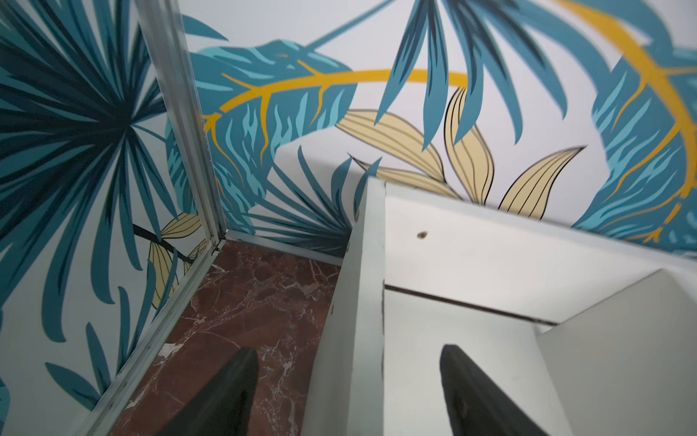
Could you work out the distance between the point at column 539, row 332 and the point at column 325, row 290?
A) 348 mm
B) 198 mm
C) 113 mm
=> A)
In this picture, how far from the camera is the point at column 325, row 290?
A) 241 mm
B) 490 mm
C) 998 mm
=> B)
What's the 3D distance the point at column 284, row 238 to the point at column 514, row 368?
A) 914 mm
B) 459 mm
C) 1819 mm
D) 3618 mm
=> B)
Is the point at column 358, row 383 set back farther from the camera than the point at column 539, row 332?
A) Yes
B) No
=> B)
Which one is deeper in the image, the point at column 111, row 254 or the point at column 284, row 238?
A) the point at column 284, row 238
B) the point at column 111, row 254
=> A)
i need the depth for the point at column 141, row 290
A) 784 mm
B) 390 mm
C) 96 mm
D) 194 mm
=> B)
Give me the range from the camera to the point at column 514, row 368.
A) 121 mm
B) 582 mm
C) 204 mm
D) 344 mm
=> C)
